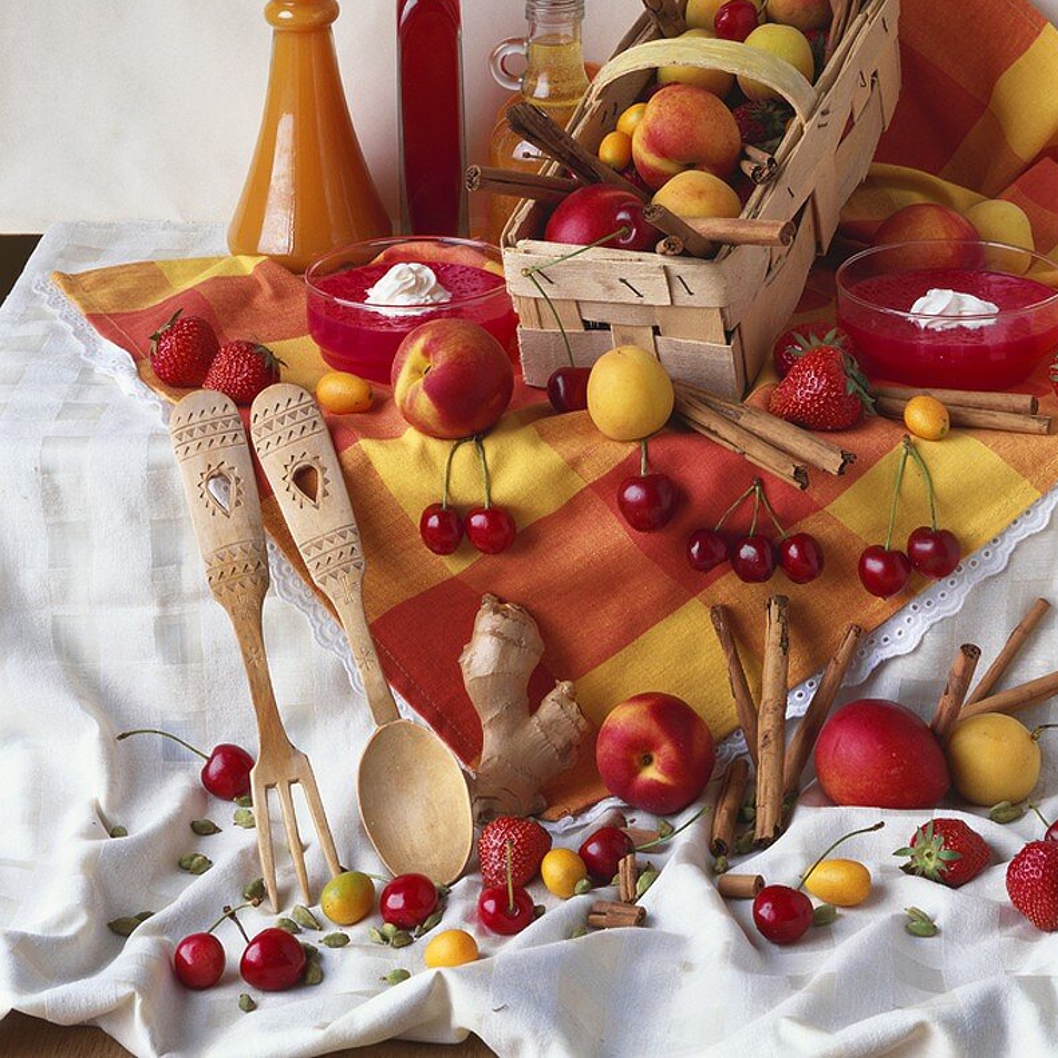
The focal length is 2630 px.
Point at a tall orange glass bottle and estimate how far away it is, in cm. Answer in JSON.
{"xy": [304, 67], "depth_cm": 160.7}
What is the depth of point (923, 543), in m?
1.36
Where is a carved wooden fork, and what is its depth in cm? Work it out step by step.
Position in the image: (243, 601)
Opposite edges: (202, 390), (308, 901)
Span in pixels = sqrt((308 - 202)**2 + (901 - 390)**2) = 522 px
True span ~ 27.0 cm
Distance = focal length * true span / span in pixels = 2630 * 27.0 / 522 = 136.0 cm
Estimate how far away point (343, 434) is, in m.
1.41
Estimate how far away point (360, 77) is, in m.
1.74
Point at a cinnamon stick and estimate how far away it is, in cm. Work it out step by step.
Position in the image: (773, 719)
Opposite edges: (764, 843), (778, 592)
Span in pixels = sqrt((778 - 764)**2 + (843 - 592)**2) = 251 px
True span ~ 12.8 cm
Distance = focal length * true span / span in pixels = 2630 * 12.8 / 251 = 134.1 cm
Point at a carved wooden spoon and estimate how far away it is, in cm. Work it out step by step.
Position in the image: (335, 565)
Opposite edges: (273, 389), (445, 883)
Span in pixels = sqrt((445 - 273)**2 + (883 - 389)**2) = 523 px
True span ~ 26.7 cm
Distance = focal length * true span / span in pixels = 2630 * 26.7 / 523 = 134.3 cm
